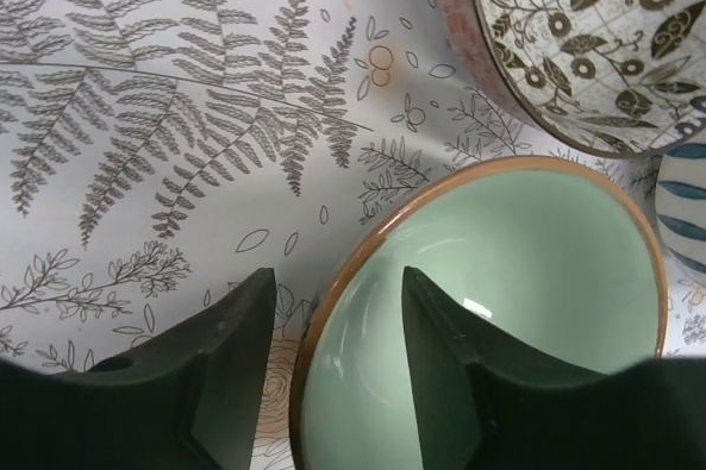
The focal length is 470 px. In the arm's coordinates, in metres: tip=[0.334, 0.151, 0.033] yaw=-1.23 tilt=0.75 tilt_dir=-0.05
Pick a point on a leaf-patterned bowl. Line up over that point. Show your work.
Leaf-patterned bowl: pixel (588, 30)
Where the gripper would land: (320, 263)
Offset right in the image ≈ 0.097 m
Offset up in the image ≈ 0.083 m
Image right, in the arm's axes = (cos(yaw), sin(yaw)) = (cos(-1.23), sin(-1.23)) = (0.334, -0.942)
Image up, in the arm's axes = (-sin(yaw), cos(yaw)) = (0.942, 0.334)
Move = offset right × image right + offset up × image up = 0.097 × (0.334, -0.942) + 0.083 × (0.942, 0.334) = (0.111, -0.064) m
New position = tip + move = (0.334, 0.151) + (0.111, -0.064) = (0.445, 0.087) m
Distance to move = √(0.111² + (-0.064)²) = 0.128 m
Lined up before the move (within 0.02 m)? 0.128 ≥ 0.02, so no
